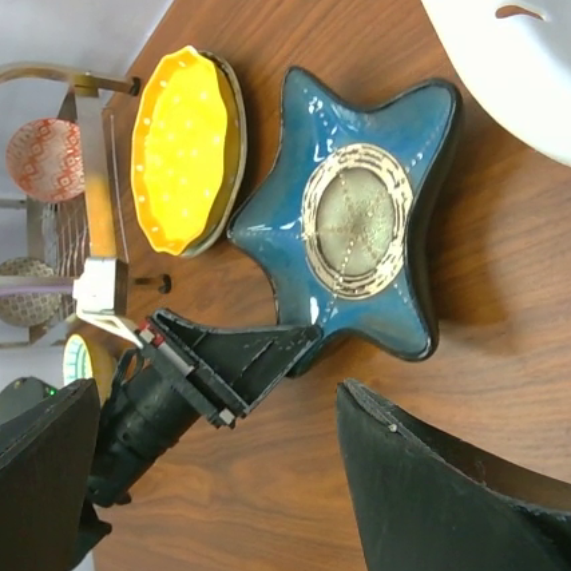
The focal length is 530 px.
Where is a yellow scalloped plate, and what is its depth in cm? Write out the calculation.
Position in the image: (182, 150)
Edges: (189, 46), (189, 256)
Apparent size = 256 - 46 = 210 px
Actual size ~ 19.2 cm
Depth = focal length * actual size / apparent size = 530 * 19.2 / 210 = 48.5 cm
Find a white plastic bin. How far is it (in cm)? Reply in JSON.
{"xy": [543, 86], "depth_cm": 13.2}
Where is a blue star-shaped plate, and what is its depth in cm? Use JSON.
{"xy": [359, 219], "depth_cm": 33.1}
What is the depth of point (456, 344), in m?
0.316
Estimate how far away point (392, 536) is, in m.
0.099
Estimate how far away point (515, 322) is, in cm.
28.5
